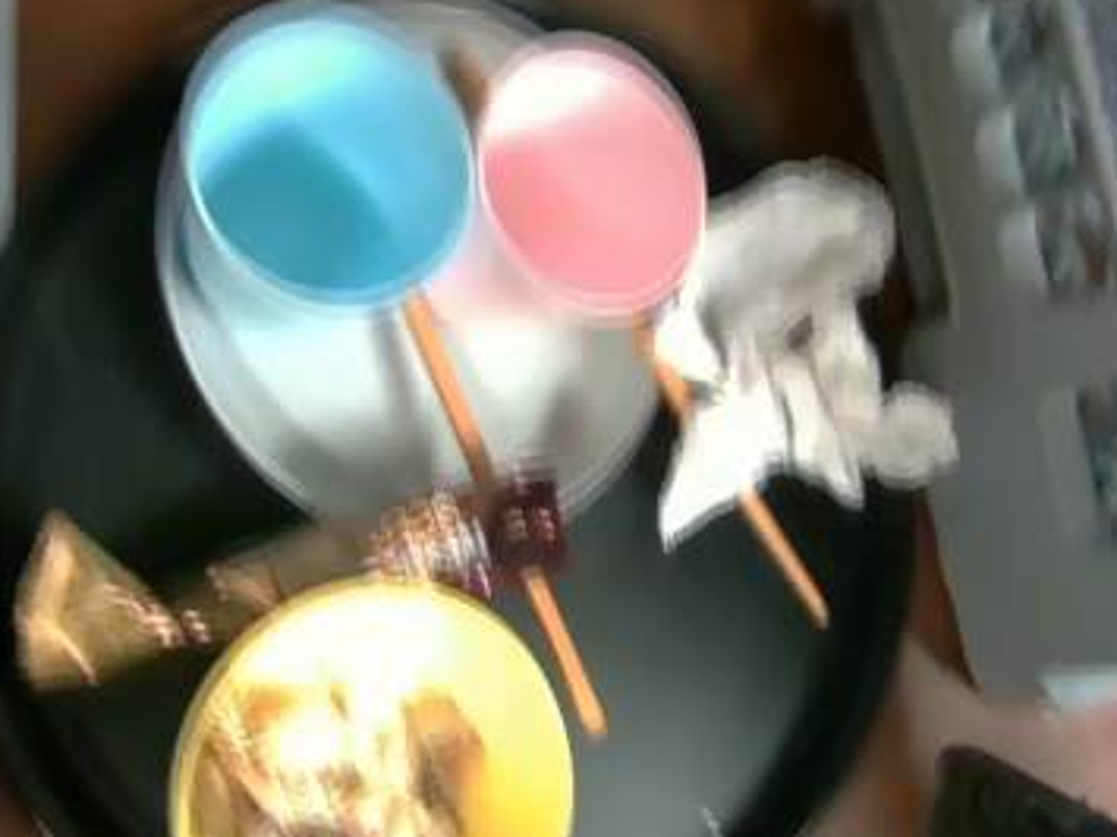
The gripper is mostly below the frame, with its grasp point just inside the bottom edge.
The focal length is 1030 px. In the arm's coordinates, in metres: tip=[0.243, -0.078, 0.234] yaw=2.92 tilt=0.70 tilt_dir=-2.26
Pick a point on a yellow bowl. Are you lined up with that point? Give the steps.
Yellow bowl: at (401, 637)
Going straight down, the gripper lands at: (150, 665)
Error right in the picture ≈ 0.074 m
Error up in the picture ≈ 0.010 m
Picture right, in the arm's axes = (cos(yaw), sin(yaw)) = (cos(2.92), sin(2.92)) = (-0.976, 0.220)
Picture up, in the arm's axes = (-sin(yaw), cos(yaw)) = (-0.220, -0.976)
Move = error right × picture right + error up × picture up = 0.074 × (-0.976, 0.220) + 0.010 × (-0.220, -0.976) = (-0.074, 0.007) m
New position = tip + move = (0.243, -0.078) + (-0.074, 0.007) = (0.169, -0.071) m
Length of the move = √((-0.074)² + 0.007²) = 0.074 m
Lined up (within 0.02 m)? 0.074 ≥ 0.02, so no
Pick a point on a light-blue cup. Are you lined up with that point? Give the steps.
Light-blue cup: at (322, 124)
Going straight down, the gripper lands at: (150, 665)
Error right in the picture ≈ 0.033 m
Error up in the picture ≈ 0.156 m
Picture right, in the arm's axes = (cos(yaw), sin(yaw)) = (cos(2.92), sin(2.92)) = (-0.976, 0.220)
Picture up, in the arm's axes = (-sin(yaw), cos(yaw)) = (-0.220, -0.976)
Move = error right × picture right + error up × picture up = 0.033 × (-0.976, 0.220) + 0.156 × (-0.220, -0.976) = (-0.067, -0.145) m
New position = tip + move = (0.243, -0.078) + (-0.067, -0.145) = (0.176, -0.223) m
Length of the move = √((-0.067)² + (-0.145)²) = 0.160 m
Lined up (within 0.02 m)? 0.160 ≥ 0.02, so no
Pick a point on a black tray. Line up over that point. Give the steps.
Black tray: at (740, 693)
Going straight down, the gripper lands at: (150, 665)
Error right in the picture ≈ 0.226 m
Error up in the picture ≈ -0.013 m
Picture right, in the arm's axes = (cos(yaw), sin(yaw)) = (cos(2.92), sin(2.92)) = (-0.976, 0.220)
Picture up, in the arm's axes = (-sin(yaw), cos(yaw)) = (-0.220, -0.976)
Move = error right × picture right + error up × picture up = 0.226 × (-0.976, 0.220) + (-0.013) × (-0.220, -0.976) = (-0.218, 0.062) m
New position = tip + move = (0.243, -0.078) + (-0.218, 0.062) = (0.025, -0.016) m
Length of the move = √((-0.218)² + 0.062²) = 0.227 m
Lined up already (within 0.02 m)? 0.227 ≥ 0.02, so no
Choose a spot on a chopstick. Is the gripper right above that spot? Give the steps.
Chopstick: at (580, 681)
Going straight down, the gripper lands at: (150, 665)
Error right in the picture ≈ 0.149 m
Error up in the picture ≈ -0.005 m
Picture right, in the arm's axes = (cos(yaw), sin(yaw)) = (cos(2.92), sin(2.92)) = (-0.976, 0.220)
Picture up, in the arm's axes = (-sin(yaw), cos(yaw)) = (-0.220, -0.976)
Move = error right × picture right + error up × picture up = 0.149 × (-0.976, 0.220) + (-0.005) × (-0.220, -0.976) = (-0.144, 0.038) m
New position = tip + move = (0.243, -0.078) + (-0.144, 0.038) = (0.099, -0.040) m
Length of the move = √((-0.144)² + 0.038²) = 0.149 m
Lined up (within 0.02 m)? 0.149 ≥ 0.02, so no
